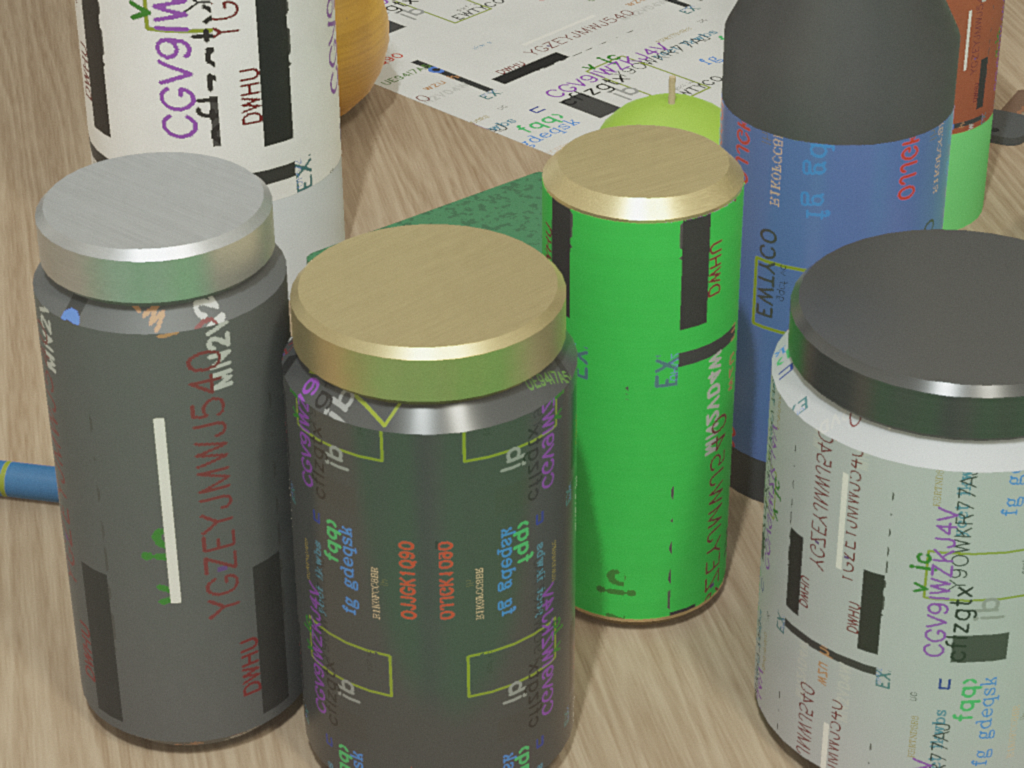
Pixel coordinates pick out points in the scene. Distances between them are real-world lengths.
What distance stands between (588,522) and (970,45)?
28.2 centimetres

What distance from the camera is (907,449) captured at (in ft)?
1.837

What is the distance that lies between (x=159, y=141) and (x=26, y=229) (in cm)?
11.0

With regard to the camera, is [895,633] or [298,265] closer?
[895,633]

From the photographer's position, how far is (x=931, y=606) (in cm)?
57.6

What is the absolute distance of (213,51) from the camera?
2.582 feet

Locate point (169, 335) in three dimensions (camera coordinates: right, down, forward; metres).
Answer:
(-0.080, -0.011, 0.565)

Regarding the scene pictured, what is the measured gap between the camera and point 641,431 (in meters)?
0.641

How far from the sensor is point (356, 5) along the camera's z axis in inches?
36.65

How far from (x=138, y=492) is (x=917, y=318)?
19.4 centimetres

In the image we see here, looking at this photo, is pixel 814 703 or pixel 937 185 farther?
pixel 937 185

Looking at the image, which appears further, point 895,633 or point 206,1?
point 206,1

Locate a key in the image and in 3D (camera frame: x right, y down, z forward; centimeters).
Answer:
(1009, 122), at (19.9, -10.4, 96.0)

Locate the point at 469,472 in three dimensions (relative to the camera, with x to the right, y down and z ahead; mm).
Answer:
(-10, 20, 557)

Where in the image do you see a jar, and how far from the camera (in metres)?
(171,441), 0.579 metres

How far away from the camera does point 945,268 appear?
0.599m

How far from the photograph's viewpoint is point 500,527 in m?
0.568

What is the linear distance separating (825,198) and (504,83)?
0.351 metres

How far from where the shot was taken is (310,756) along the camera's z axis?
2.069ft
